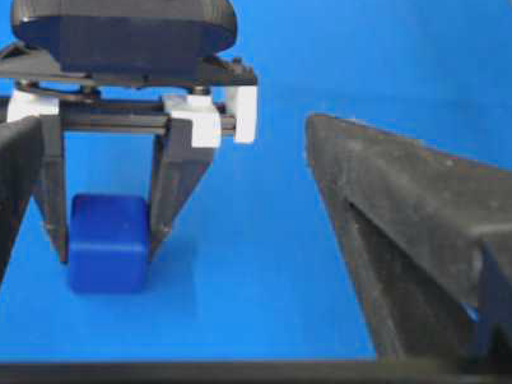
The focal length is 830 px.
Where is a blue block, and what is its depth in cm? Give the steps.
Position in the image: (108, 246)
Edge pixels: (108, 195), (108, 292)
Size in the image = 292 - 195 = 97 px
Real size ~ 5.2 cm
Depth = focal length * real size / size in the image = 830 * 5.2 / 97 = 44.5 cm
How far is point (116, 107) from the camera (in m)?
0.38
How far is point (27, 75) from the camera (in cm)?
35.8
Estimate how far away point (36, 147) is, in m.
0.15
